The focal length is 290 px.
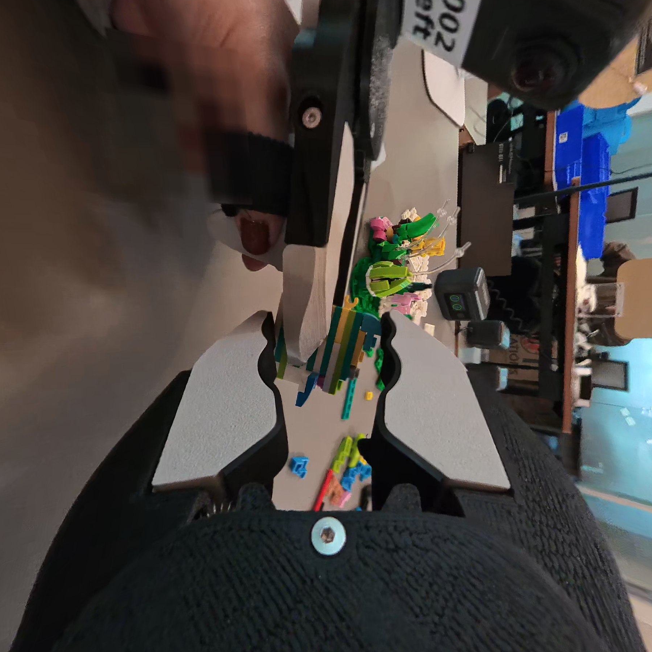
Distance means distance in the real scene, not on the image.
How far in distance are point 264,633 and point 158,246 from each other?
6.32 inches

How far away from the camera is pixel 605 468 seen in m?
2.98

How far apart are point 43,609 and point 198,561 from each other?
0.93 inches

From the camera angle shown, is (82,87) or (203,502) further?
(82,87)

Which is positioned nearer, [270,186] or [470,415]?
[470,415]

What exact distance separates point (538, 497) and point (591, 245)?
2156 millimetres

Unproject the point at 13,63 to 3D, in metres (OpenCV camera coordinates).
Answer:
(-0.117, -0.098, 0.114)

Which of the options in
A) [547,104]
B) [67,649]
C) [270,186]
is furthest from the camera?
[547,104]

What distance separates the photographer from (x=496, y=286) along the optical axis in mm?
1662

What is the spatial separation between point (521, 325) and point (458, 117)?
1.36m

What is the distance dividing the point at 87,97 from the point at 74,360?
0.11 meters

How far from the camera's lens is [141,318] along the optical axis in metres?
0.15

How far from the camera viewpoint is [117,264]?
0.458ft

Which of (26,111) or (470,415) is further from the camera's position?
(26,111)

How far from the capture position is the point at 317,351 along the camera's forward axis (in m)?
0.13

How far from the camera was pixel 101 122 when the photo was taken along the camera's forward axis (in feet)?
0.44

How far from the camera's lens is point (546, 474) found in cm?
6.2

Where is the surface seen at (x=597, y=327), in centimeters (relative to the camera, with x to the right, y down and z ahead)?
(160.8, 1.5, 171.1)

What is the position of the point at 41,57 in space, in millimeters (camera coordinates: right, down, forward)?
(-112, -105, 120)

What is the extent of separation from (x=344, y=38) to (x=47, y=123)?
0.12 metres

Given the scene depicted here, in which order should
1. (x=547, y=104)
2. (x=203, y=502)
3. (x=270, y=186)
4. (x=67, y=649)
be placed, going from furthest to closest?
(x=547, y=104), (x=270, y=186), (x=203, y=502), (x=67, y=649)

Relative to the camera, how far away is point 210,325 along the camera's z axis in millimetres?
174

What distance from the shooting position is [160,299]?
0.505 feet
